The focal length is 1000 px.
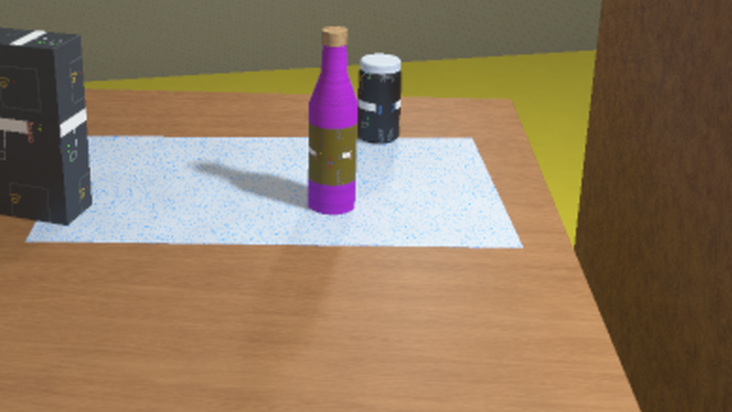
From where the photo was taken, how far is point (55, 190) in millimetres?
1184

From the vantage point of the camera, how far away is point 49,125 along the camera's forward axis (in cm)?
114.7

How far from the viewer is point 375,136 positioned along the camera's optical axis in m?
1.472

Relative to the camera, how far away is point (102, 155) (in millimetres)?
1408

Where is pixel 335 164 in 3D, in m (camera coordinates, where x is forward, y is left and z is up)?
(1.233, 0.037, 0.051)

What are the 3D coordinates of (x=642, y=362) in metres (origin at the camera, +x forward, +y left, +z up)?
(1.398, -0.355, -0.200)

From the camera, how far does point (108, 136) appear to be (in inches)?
58.10

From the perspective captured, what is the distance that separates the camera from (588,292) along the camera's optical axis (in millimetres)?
1120

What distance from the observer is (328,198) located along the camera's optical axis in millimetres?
1252

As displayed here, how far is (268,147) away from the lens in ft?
4.777
